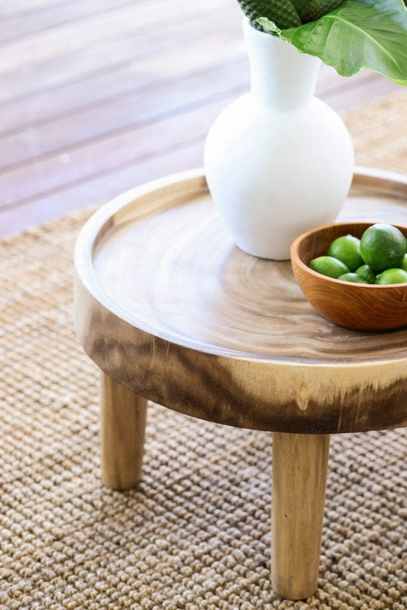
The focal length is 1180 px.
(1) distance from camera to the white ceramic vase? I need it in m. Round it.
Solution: 1.6
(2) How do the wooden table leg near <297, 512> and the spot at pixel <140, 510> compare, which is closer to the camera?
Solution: wooden table leg near <297, 512>
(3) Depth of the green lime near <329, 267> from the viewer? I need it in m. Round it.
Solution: 1.5
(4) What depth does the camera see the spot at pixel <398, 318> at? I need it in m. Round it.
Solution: 1.4
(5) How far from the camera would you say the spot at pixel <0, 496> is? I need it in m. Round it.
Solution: 1.8
